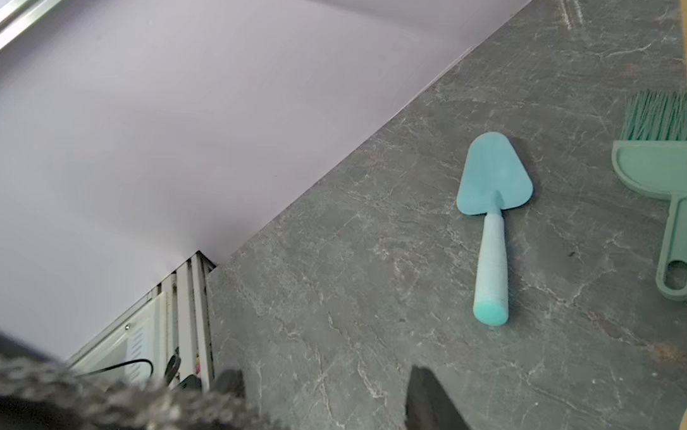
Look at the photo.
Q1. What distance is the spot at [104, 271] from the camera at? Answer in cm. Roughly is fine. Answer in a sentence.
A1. In this image, the depth of the spot at [104, 271] is roughly 63cm.

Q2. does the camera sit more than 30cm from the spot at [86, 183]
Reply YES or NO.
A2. YES

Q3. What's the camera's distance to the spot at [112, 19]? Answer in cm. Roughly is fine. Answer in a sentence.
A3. Looking through the camera, the spot at [112, 19] is about 48cm away.

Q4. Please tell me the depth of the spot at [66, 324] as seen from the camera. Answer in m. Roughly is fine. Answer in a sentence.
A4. The range from the camera to the spot at [66, 324] is 0.65m.

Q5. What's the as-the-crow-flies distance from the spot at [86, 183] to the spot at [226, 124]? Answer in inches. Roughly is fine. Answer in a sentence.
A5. The actual distance between the spot at [86, 183] and the spot at [226, 124] is close to 8in.

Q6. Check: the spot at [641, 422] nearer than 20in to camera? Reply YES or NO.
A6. YES

